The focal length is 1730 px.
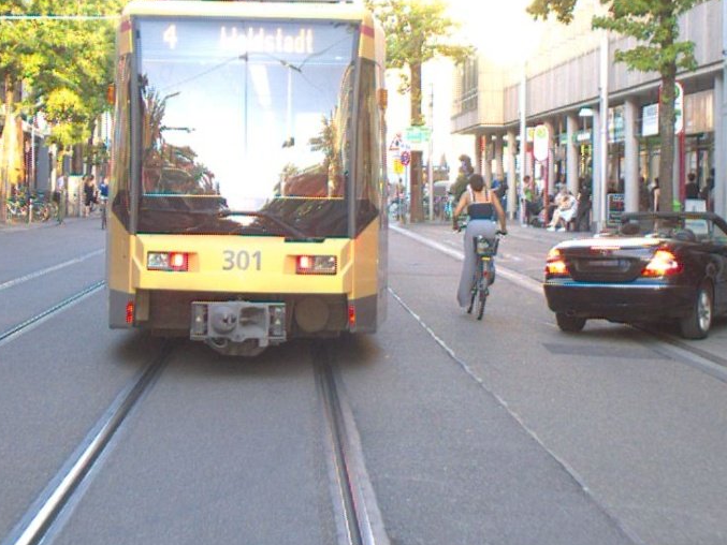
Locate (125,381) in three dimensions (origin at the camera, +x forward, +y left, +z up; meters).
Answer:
(13.56, 1.87, -0.81)

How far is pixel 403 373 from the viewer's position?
14336 mm

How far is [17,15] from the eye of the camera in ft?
192

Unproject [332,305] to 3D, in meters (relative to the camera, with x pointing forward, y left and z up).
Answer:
(14.68, 0.27, -0.26)

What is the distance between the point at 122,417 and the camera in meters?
11.5

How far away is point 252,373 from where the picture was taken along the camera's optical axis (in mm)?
13988

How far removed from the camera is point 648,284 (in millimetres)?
18867

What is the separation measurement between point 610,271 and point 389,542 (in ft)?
38.7

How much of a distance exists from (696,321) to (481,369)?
495 cm

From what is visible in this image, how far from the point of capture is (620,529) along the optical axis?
26.7 feet

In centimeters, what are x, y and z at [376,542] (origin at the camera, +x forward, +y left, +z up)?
(752, -5, -110)

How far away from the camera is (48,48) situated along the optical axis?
56.4m

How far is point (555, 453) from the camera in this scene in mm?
10347

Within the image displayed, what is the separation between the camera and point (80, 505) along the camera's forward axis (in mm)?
8323

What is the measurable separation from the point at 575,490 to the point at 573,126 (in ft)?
166

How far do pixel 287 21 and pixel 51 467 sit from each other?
5.88 metres

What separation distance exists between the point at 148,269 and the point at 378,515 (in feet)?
19.7
